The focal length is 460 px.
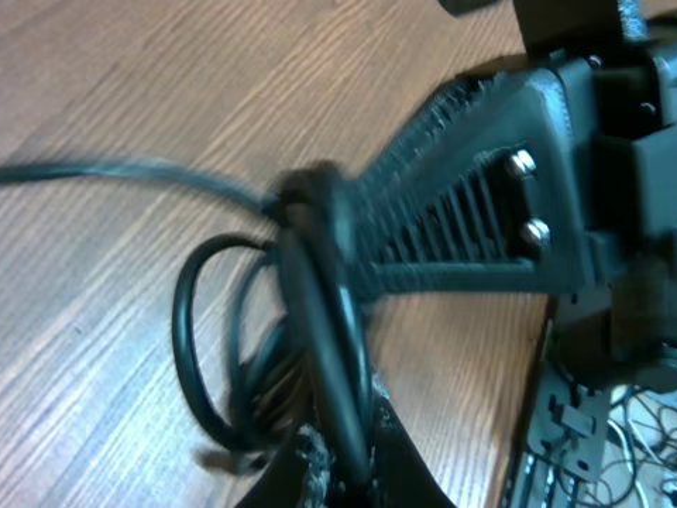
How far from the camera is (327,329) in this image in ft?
0.283

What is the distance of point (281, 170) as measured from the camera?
0.443 metres

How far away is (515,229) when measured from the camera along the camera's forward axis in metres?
0.132

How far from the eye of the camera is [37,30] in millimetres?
445

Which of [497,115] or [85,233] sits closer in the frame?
[497,115]

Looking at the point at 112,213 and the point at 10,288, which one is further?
the point at 112,213

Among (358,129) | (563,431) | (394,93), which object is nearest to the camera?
(563,431)

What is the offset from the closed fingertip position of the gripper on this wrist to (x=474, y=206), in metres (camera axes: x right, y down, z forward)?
(0.036, -0.048, 0.037)

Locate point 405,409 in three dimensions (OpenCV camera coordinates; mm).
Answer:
(55, 128, 373)

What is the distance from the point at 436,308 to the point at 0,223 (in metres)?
0.363

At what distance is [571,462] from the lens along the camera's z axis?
1.190ft

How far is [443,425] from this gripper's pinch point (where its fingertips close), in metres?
0.312

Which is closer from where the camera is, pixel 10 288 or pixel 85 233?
pixel 10 288

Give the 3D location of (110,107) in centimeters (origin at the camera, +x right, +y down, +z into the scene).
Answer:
(-20.9, -13.4, 42.8)

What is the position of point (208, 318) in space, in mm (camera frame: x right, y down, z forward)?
(-103, 51, 368)

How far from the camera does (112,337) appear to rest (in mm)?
344

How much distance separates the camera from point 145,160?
414 millimetres

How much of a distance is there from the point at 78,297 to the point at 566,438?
1.324ft

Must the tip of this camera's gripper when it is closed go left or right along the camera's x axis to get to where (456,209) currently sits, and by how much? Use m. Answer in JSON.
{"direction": "right", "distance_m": 0.031}

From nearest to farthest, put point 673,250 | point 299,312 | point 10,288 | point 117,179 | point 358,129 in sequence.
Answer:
point 299,312
point 673,250
point 10,288
point 117,179
point 358,129

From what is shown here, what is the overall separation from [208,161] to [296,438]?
391mm

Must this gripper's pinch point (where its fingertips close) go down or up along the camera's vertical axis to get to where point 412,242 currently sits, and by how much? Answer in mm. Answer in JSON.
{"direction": "up", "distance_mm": 38}

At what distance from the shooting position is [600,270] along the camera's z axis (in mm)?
130

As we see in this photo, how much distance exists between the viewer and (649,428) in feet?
4.435

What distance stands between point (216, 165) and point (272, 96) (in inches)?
4.19

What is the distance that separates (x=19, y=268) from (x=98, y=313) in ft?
0.222

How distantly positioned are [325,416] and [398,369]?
0.319 m
